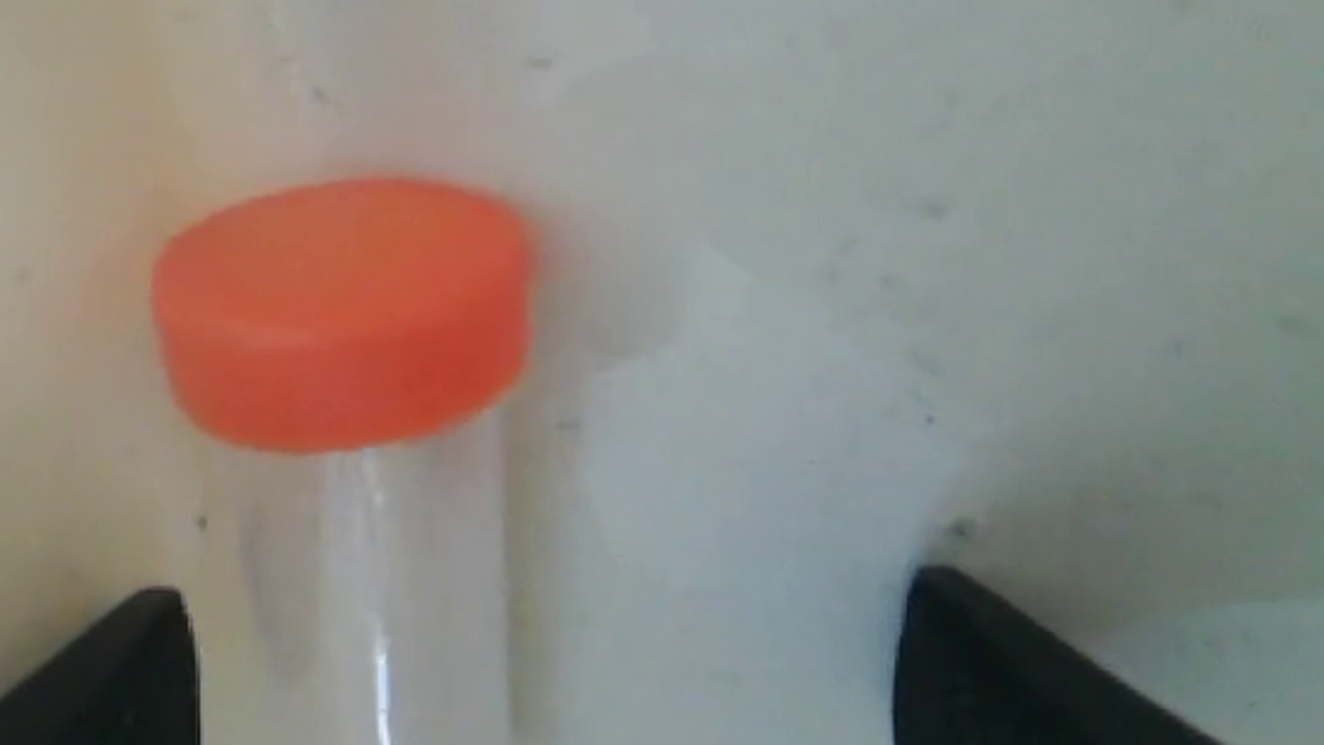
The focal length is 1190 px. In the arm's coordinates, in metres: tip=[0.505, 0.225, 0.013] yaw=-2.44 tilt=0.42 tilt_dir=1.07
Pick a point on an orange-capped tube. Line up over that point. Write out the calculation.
Orange-capped tube: at (343, 345)
Spot straight below the gripper: (575, 616)
Offset right in the picture ≈ -0.011 m
Offset up in the picture ≈ 0.042 m
Picture right, in the arm's axes = (cos(yaw), sin(yaw)) = (cos(-2.44), sin(-2.44)) = (-0.764, -0.645)
Picture up, in the arm's axes = (-sin(yaw), cos(yaw)) = (0.645, -0.764)
Move = offset right × picture right + offset up × picture up = -0.011 × (-0.764, -0.645) + 0.042 × (0.645, -0.764) = (0.035, -0.025) m
Target = tip + move = (0.505, 0.225) + (0.035, -0.025) = (0.540, 0.200) m
Length of the move = √(0.035² + (-0.025)²) = 0.043 m
Already lined up (within 0.02 m)? 0.043 ≥ 0.02, so no
